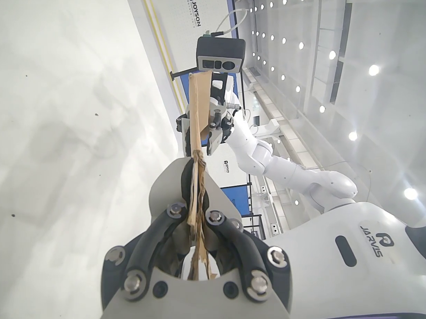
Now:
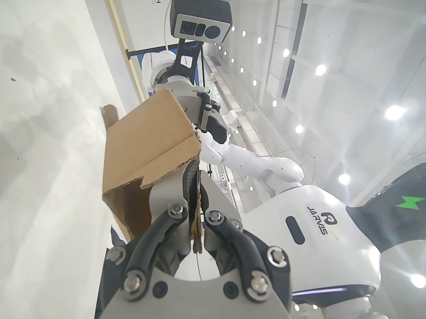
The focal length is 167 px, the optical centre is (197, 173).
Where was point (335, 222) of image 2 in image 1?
[391, 244]
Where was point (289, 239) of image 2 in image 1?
[338, 260]
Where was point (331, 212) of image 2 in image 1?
[387, 233]
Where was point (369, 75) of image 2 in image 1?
out of view
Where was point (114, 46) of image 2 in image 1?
[161, 70]
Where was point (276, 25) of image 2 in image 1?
[319, 28]
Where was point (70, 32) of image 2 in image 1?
[132, 69]
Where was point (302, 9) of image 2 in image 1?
[347, 8]
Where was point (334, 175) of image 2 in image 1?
[398, 189]
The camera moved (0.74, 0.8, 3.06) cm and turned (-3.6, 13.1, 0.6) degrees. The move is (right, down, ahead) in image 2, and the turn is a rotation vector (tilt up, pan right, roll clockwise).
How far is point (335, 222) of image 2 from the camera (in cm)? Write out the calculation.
Match in image 1: (391, 244)
Lens distortion: too large to triangulate
Estimated depth: about 36.4 cm
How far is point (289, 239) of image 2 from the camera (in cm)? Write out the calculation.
Match in image 1: (338, 260)
Lens distortion: too large to triangulate
Estimated depth: about 38.7 cm
